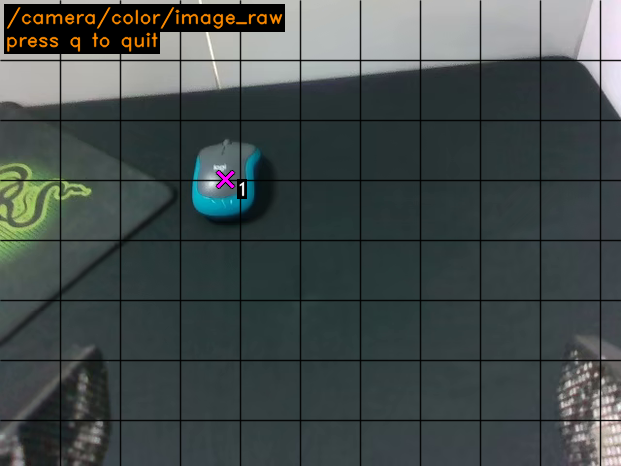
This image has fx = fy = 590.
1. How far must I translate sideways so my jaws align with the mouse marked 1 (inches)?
left: 2.5in
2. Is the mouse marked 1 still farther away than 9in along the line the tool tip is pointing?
yes
